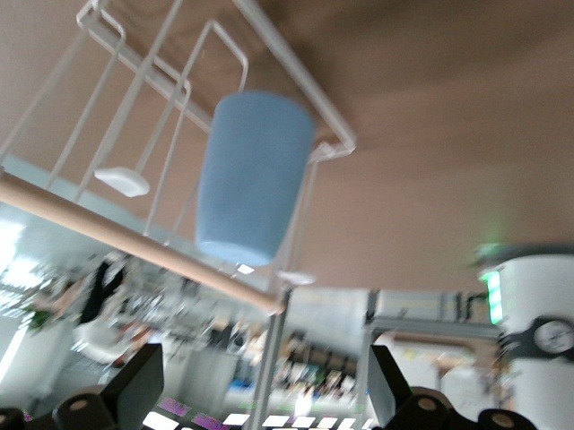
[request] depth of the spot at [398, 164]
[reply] 37.1 centimetres.
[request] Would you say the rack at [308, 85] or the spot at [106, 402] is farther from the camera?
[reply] My answer is the rack at [308, 85].
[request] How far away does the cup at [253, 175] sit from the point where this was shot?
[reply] Roughly 21.8 centimetres.
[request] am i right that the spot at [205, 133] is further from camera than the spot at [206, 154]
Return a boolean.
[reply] true
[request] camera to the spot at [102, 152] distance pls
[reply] About 19.4 centimetres.
